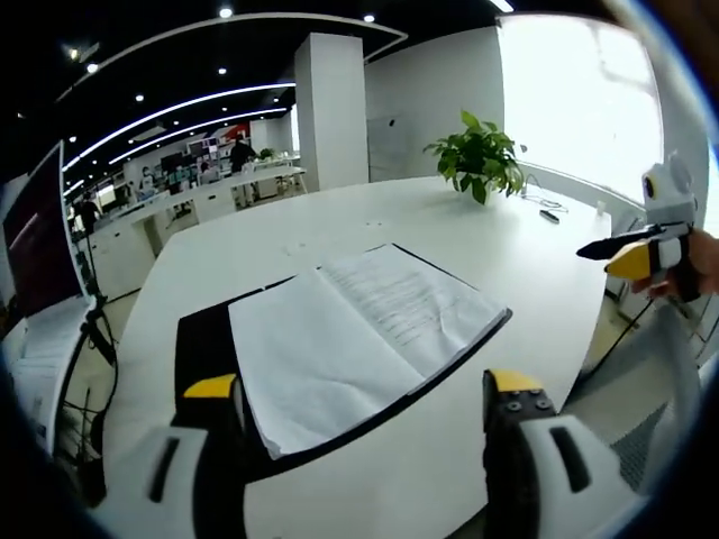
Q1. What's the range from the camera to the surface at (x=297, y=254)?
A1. Approximately 54 cm.

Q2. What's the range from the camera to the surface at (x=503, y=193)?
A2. Approximately 106 cm.

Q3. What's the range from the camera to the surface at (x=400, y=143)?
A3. Approximately 307 cm.

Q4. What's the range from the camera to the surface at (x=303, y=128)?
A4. Approximately 262 cm.

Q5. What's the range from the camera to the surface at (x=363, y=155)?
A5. Approximately 294 cm.

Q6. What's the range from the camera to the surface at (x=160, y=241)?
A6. Approximately 225 cm.

